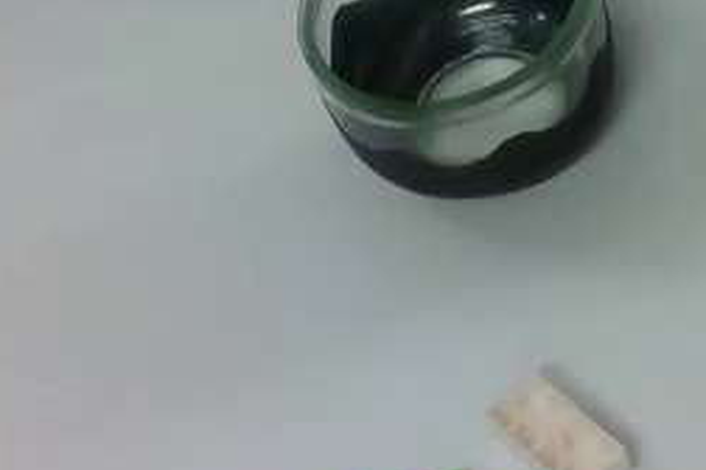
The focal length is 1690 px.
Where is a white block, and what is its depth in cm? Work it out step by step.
Location: (539, 418)
Endpoints: (540, 469), (586, 416)
Apparent size = sqrt((586 - 540)^2 + (469 - 416)^2) = 70 px
True size: about 1.6 cm
Distance = focal length * true size / apparent size = 1690 * 1.6 / 70 = 38.6 cm
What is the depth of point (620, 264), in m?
0.412
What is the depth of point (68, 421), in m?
0.422
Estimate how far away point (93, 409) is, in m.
0.423
